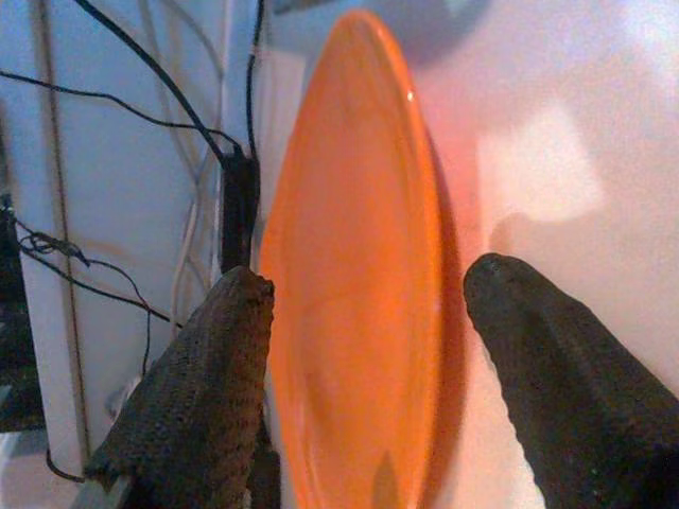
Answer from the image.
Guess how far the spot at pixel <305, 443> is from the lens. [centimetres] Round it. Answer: 26 centimetres
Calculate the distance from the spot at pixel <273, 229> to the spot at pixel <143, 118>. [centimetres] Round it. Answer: 22 centimetres
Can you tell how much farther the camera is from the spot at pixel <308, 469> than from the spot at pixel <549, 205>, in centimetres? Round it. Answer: 15 centimetres
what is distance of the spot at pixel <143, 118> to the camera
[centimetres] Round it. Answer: 43 centimetres
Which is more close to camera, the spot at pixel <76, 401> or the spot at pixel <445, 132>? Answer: the spot at pixel <445, 132>
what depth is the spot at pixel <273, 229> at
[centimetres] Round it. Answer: 33 centimetres
